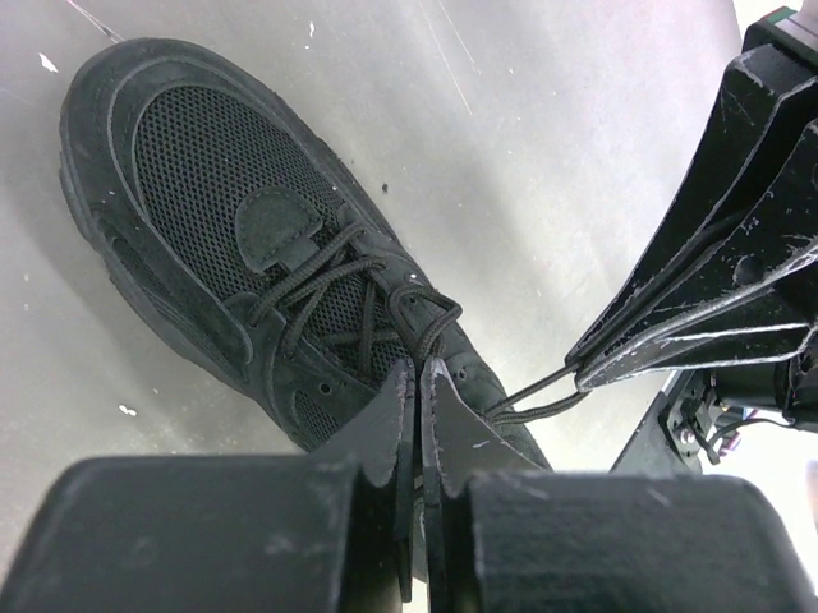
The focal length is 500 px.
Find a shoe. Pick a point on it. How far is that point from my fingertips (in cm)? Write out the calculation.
Where the fingertips would meet: at (418, 371), depth ≈ 14.9 cm
Shoe: at (237, 235), depth ≈ 15.1 cm
Ahead = object depth - fingertip depth = 15.1 - 14.9 = 0.2 cm
Right of the fingertips ≈ -5.5 cm
Down from the fingertips ≈ -4.1 cm
Distance = √(ahead² + right² + down²) = √(0.2² + (-5.5)² + (-4.1)²) = 6.9 cm
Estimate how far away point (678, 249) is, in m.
0.155
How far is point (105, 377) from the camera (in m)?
0.195
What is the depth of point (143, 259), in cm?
15.8
